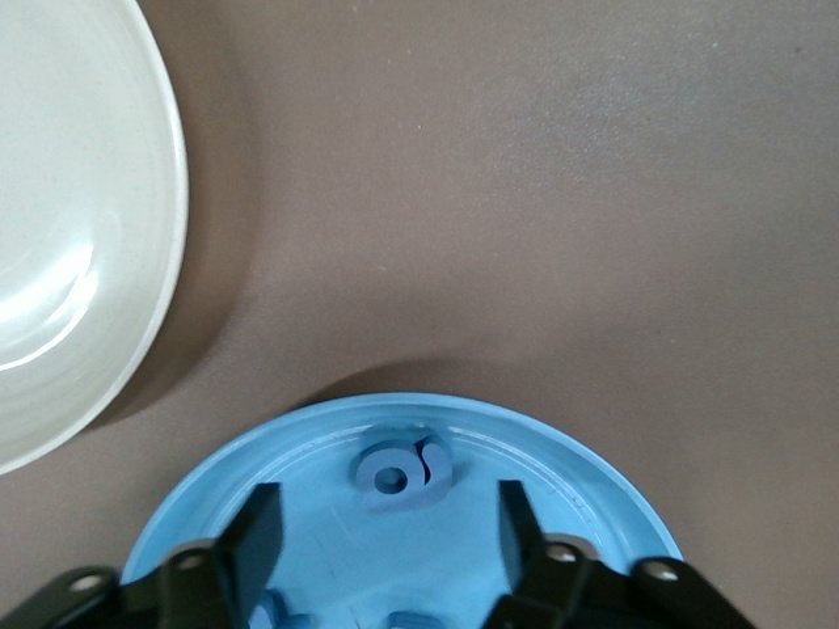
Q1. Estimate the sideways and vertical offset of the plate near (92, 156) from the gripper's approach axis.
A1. 96 millimetres to the left, 111 millimetres up

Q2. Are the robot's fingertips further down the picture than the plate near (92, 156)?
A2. yes

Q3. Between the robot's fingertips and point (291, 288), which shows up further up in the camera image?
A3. point (291, 288)

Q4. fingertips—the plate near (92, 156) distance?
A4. 147 millimetres

